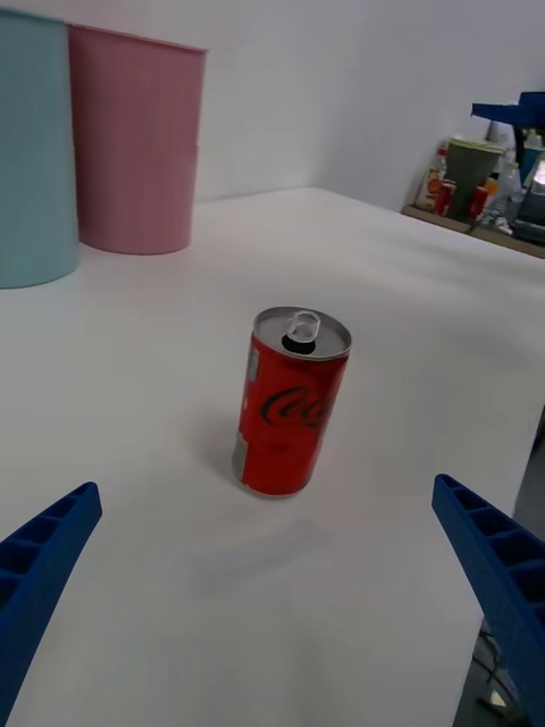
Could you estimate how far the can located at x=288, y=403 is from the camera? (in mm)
Around 226 millimetres.

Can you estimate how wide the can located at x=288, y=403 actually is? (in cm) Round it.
Around 5 centimetres.

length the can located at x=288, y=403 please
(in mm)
Around 110 millimetres.

